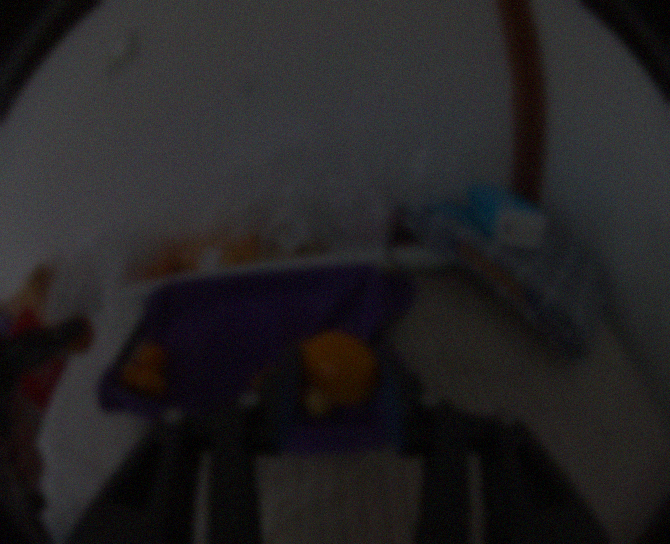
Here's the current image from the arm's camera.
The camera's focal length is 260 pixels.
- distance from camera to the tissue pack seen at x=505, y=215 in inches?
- 11.3 inches
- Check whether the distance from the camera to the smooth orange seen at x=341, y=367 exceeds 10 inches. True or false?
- False
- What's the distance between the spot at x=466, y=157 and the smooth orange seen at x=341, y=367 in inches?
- 19.6 inches
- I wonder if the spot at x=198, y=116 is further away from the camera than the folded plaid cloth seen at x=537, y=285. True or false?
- True
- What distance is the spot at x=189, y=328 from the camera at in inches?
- 12.1 inches
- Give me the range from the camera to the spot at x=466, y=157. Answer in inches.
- 16.7 inches
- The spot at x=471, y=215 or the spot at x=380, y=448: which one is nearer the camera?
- The spot at x=380, y=448
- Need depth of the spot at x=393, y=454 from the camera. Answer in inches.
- 6.6 inches
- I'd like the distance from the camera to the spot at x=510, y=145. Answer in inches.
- 15.8 inches
